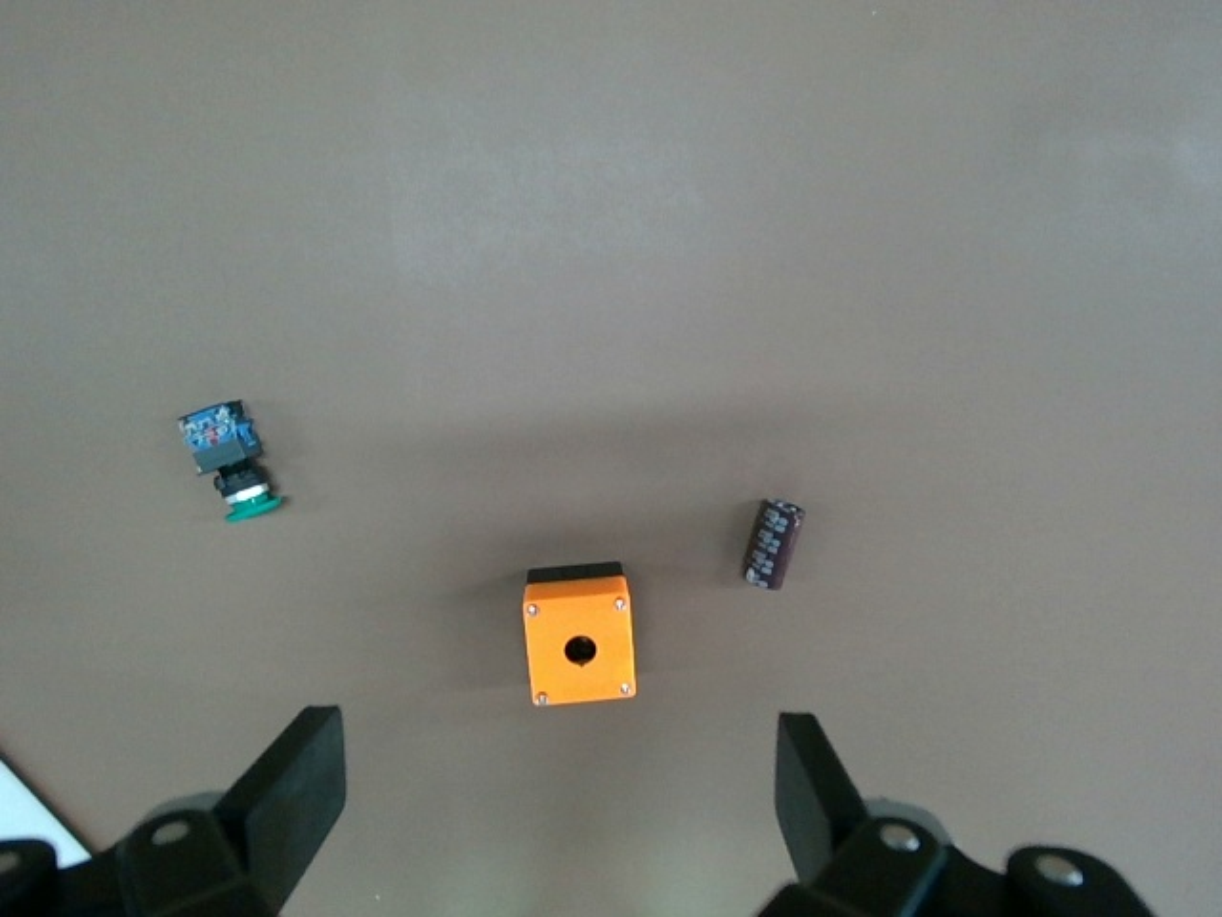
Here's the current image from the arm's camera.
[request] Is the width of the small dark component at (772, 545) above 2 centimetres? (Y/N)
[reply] Y
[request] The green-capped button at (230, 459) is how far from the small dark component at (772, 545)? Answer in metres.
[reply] 0.378 metres
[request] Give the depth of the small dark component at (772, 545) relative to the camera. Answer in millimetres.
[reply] 536 millimetres
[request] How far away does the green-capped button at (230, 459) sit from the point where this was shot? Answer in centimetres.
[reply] 48.9 centimetres
